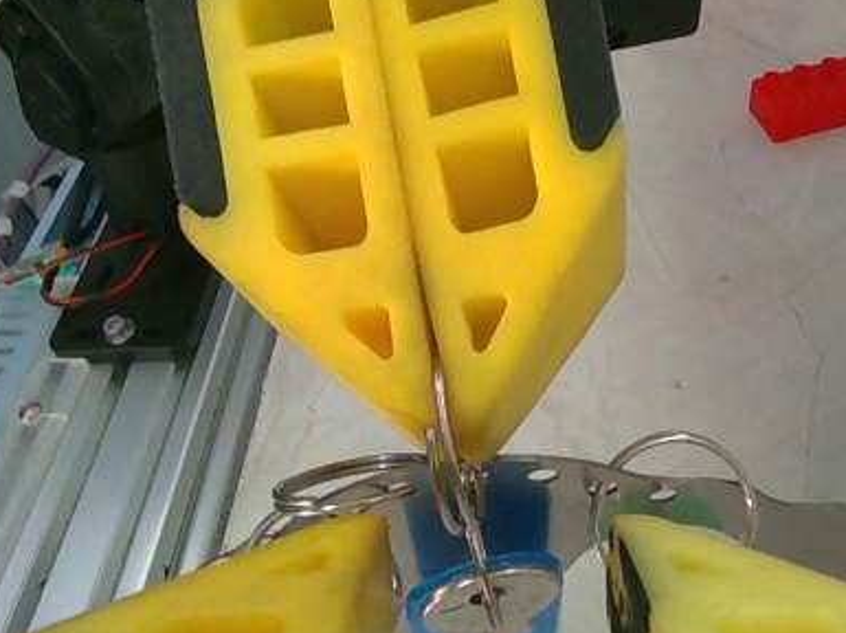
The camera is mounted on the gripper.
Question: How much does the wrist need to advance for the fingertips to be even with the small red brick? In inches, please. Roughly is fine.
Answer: roughly 14 inches

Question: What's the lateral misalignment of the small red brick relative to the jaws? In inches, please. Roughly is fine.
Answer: 6 inches to the right

